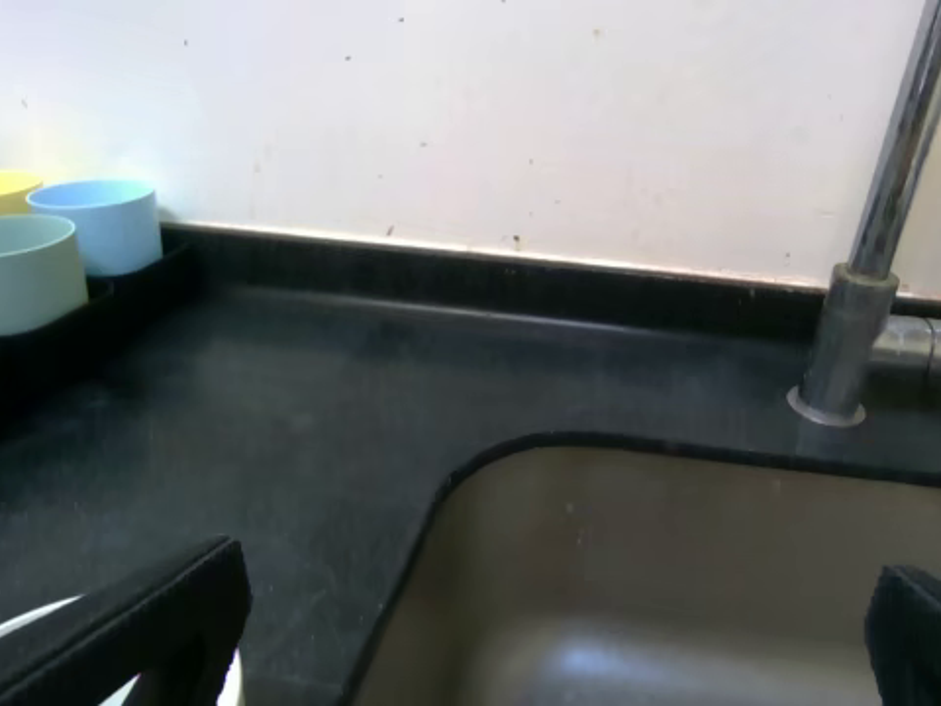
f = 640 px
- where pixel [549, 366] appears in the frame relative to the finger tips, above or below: above
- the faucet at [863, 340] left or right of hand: right
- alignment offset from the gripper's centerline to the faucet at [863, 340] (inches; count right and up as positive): (7.0, -3.7)
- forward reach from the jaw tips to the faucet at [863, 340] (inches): 10.8
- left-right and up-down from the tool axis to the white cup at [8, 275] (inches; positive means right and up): (-12.4, -2.0)
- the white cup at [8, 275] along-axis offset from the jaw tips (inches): 10.3
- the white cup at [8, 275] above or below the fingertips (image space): above
